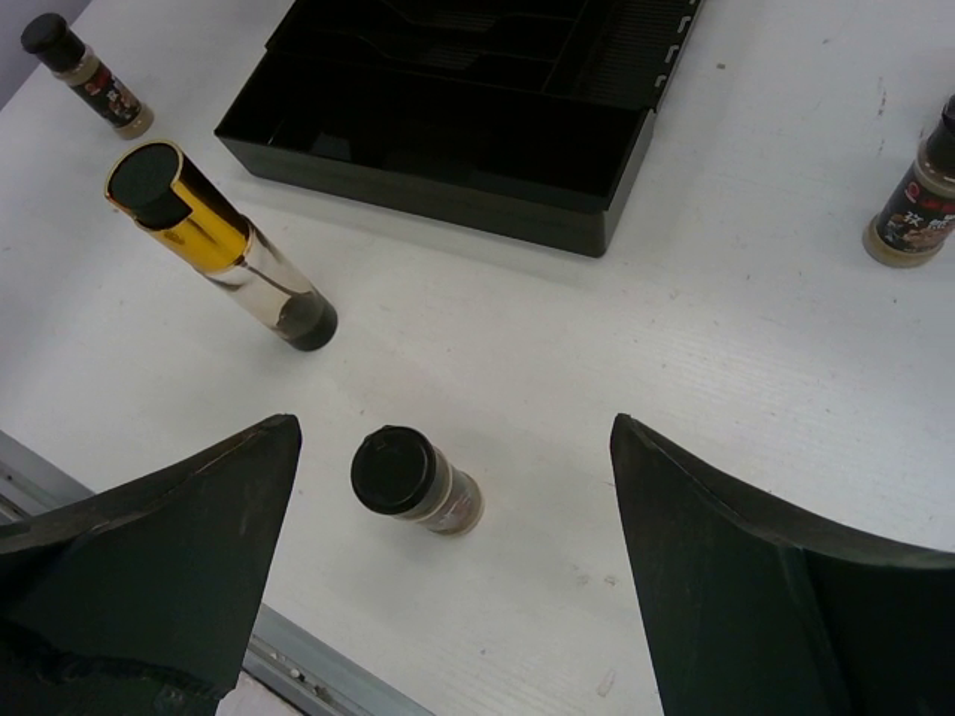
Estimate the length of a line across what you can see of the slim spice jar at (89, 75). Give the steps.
True size ≈ 3.4 cm
Edges: (75, 90), (102, 63)
Size in pixels = √((102 − 75)² + (90 − 63)²) = 38 px
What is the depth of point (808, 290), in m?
0.357
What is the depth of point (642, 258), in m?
0.390
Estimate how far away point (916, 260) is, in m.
0.340
